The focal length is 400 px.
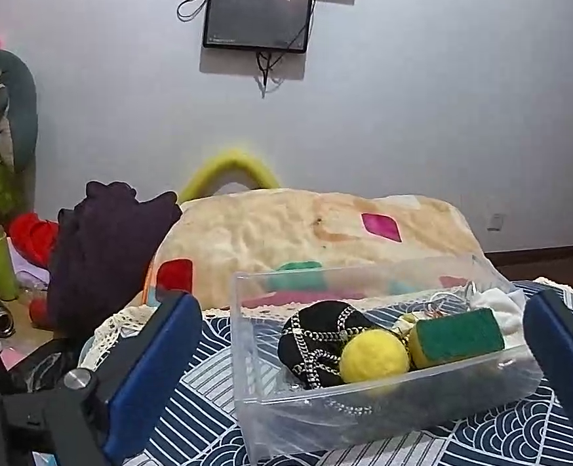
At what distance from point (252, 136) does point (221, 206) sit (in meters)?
0.765

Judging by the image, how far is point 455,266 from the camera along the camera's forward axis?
40.3 centimetres

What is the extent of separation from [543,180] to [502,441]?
2009 mm

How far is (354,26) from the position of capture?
1.449 meters

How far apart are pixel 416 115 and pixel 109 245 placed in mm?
1369

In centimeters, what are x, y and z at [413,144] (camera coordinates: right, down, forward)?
(55.1, -38.7, 167.1)

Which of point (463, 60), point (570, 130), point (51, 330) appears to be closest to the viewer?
point (51, 330)

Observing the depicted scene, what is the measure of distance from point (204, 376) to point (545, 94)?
2.023 m

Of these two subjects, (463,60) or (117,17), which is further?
(463,60)

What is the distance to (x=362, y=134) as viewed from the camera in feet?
5.375

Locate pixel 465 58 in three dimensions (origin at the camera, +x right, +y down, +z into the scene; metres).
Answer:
(0.774, -0.767, 1.526)

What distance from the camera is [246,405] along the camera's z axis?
232mm

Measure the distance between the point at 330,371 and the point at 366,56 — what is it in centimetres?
148.9

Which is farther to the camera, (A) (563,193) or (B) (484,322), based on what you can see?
(A) (563,193)

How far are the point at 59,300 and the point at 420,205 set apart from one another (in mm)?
859

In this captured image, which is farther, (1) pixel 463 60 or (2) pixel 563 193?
(2) pixel 563 193

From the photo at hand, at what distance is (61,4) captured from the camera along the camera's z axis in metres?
1.298

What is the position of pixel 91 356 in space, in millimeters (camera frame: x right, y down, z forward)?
(-209, 133, 377)

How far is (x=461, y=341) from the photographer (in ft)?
0.860

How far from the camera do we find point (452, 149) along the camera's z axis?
1697 millimetres

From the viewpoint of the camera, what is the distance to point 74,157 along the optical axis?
156.2cm

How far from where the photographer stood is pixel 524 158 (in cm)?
174.9

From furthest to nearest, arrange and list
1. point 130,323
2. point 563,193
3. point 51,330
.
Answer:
1. point 563,193
2. point 51,330
3. point 130,323
